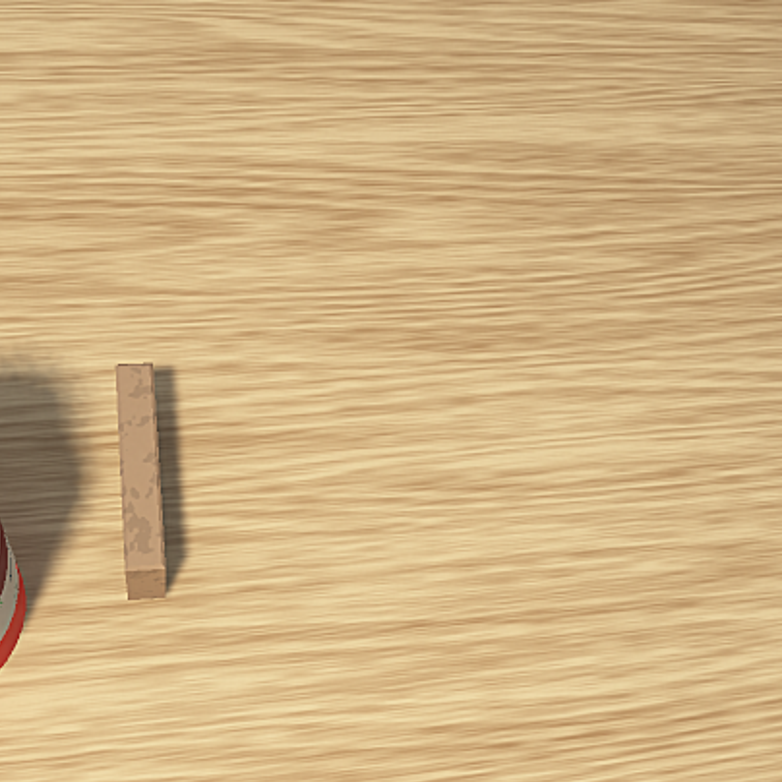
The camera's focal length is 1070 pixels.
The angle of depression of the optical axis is 60°.
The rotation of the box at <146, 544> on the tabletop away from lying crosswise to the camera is 82°.
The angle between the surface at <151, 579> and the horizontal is 90°.
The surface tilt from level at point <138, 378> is 0°.
